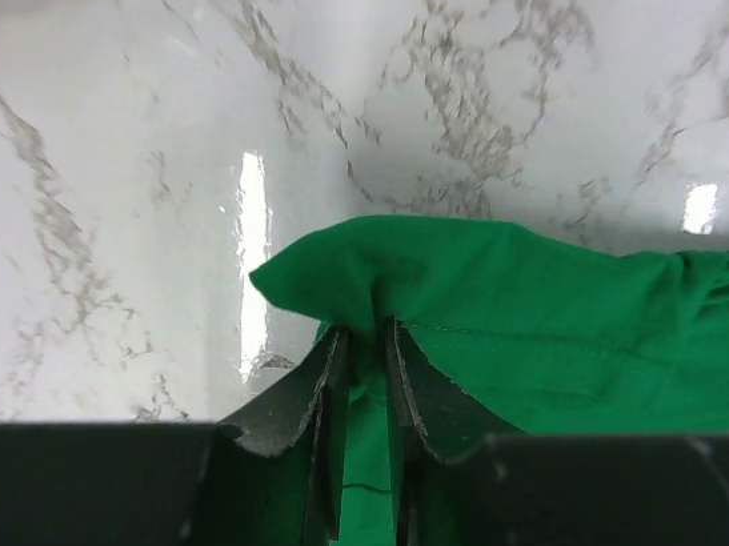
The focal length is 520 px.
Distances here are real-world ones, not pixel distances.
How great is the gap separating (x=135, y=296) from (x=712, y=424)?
248 mm

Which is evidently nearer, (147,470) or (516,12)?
(147,470)

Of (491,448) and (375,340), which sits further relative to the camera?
(375,340)

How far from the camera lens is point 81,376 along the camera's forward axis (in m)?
0.218

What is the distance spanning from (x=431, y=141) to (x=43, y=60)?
0.140 metres

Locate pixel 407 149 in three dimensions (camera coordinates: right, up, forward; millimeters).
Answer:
(16, 45, 192)

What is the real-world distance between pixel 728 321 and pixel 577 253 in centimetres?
7.4

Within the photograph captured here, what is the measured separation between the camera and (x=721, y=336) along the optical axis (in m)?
0.207

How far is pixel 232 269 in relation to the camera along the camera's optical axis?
0.205 m

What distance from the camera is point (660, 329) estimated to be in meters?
0.204

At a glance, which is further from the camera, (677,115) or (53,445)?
(677,115)

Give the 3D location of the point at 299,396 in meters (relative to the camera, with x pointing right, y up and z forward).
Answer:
(-0.011, -0.021, 0.091)

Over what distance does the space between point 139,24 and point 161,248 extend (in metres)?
0.080

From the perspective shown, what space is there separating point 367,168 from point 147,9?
93mm

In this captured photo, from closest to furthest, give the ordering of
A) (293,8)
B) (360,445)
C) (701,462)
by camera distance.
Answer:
(701,462) < (293,8) < (360,445)

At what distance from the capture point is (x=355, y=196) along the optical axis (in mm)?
197

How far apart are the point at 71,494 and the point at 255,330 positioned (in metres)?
0.183

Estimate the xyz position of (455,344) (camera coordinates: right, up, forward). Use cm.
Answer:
(3.5, -2.7, 19.9)

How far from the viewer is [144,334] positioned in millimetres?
213

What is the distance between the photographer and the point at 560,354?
0.669 feet

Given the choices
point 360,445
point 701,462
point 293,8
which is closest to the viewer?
point 701,462

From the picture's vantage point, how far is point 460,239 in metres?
0.184

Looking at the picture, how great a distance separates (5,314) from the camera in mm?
210
